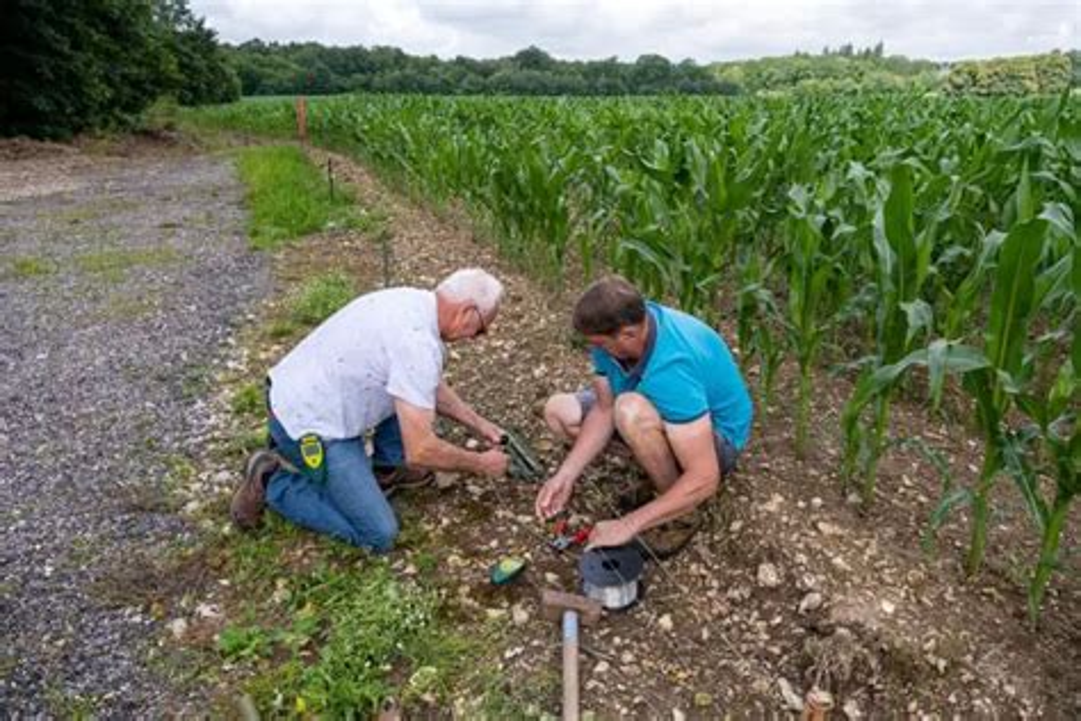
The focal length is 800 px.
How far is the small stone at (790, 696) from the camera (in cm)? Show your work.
Edge pixels: (777, 678), (801, 710)
True size ≈ 12.2 cm
Size in pixels = √((801 − 777)² + (710 − 678)²) = 40 px
Distance from the camera = focal length × true size / size in pixels = 800 × 12.2 / 40 = 244.0 cm
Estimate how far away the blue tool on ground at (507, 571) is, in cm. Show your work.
Edge pixels: (490, 582), (523, 559)
True size ≈ 14.6 cm
Size in pixels = √((523 − 490)² + (582 − 559)²) = 40 px
Distance from the camera = focal length × true size / size in pixels = 800 × 14.6 / 40 = 292.0 cm
